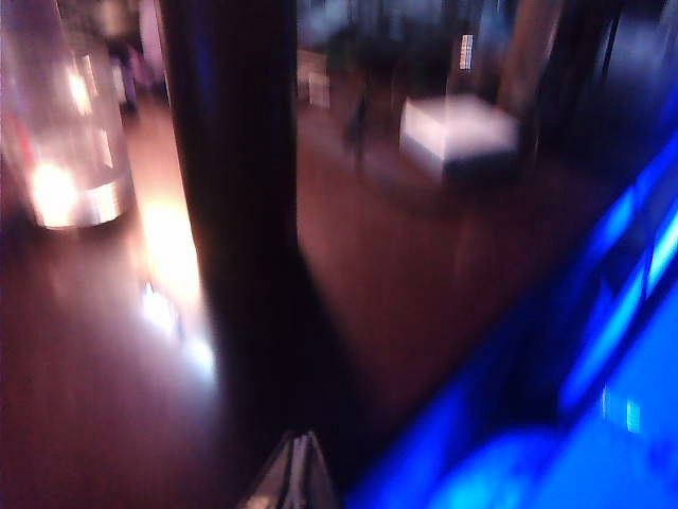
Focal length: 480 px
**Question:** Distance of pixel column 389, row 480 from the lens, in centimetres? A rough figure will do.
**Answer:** 22 centimetres.

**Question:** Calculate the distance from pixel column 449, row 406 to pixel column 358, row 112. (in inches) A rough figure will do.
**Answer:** 13 inches.

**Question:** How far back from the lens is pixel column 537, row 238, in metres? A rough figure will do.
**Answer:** 0.33 metres.

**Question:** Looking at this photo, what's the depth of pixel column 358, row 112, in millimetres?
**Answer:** 495 millimetres.

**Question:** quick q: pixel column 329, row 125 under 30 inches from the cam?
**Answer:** Yes.

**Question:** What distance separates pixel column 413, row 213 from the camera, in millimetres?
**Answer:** 347 millimetres.

